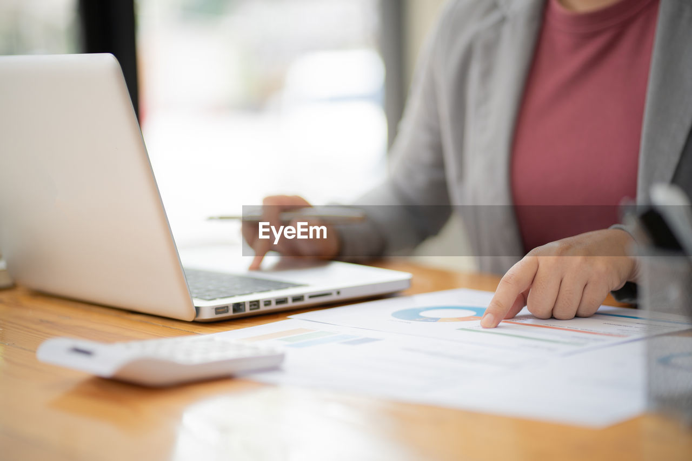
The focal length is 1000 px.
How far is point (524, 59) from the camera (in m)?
1.088
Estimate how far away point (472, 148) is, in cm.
114.7
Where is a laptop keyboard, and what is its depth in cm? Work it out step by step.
Pixel: (228, 285)
Edges: (188, 284), (301, 285)
Size in the image = √((301 − 188)² + (285 − 284)²) = 113 px
Actual size ≈ 9.2 cm
Distance = focal length × actual size ÷ size in the image = 1000 × 9.2 ÷ 113 = 81.4 cm
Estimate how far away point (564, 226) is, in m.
1.040
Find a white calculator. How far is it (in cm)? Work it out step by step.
Pixel: (160, 358)
Edges: (38, 358), (283, 358)
Size in the image = 283 − 38 = 245 px
Actual size ≈ 14.5 cm
Distance = focal length × actual size ÷ size in the image = 1000 × 14.5 ÷ 245 = 59.2 cm
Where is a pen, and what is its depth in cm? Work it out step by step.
Pixel: (303, 214)
Edges: (207, 219), (365, 214)
Size in the image = √((365 − 207)² + (219 − 214)²) = 158 px
Actual size ≈ 15.8 cm
Distance = focal length × actual size ÷ size in the image = 1000 × 15.8 ÷ 158 = 100.0 cm
